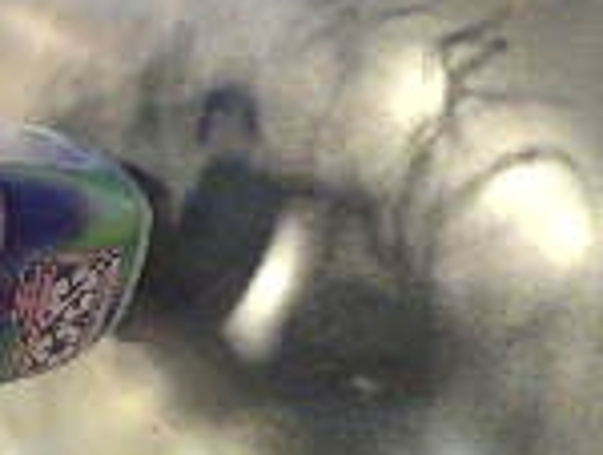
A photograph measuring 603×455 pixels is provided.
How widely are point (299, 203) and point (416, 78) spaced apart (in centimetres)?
5.0

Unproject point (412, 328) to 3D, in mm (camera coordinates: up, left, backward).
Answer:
(-25, -29, -76)

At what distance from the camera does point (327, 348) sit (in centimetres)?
8.0

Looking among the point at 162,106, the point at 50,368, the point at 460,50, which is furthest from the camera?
the point at 162,106

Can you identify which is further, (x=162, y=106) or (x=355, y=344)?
(x=162, y=106)

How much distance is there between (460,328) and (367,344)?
24 mm

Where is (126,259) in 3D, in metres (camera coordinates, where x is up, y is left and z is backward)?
(-0.009, 0.046, -0.071)

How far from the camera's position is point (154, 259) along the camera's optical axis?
3.75 inches

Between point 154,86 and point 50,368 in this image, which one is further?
point 154,86

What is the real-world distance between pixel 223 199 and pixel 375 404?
7.4cm

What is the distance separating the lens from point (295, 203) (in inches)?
3.42

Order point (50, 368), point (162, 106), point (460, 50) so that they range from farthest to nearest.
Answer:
point (162, 106)
point (460, 50)
point (50, 368)

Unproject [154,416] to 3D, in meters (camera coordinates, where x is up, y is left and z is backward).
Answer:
(-0.069, 0.050, -0.089)

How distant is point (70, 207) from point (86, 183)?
0.033ft

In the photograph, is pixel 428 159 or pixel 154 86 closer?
pixel 428 159

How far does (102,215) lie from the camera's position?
0.195 ft

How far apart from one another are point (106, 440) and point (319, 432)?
93 millimetres

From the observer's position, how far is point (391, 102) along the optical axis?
0.273 feet

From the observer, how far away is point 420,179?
0.264 ft

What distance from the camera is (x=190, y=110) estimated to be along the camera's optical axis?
0.10m

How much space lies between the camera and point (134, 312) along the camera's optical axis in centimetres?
9.5

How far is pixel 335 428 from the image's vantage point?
7.7 cm

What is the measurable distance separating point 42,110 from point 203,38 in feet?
0.35
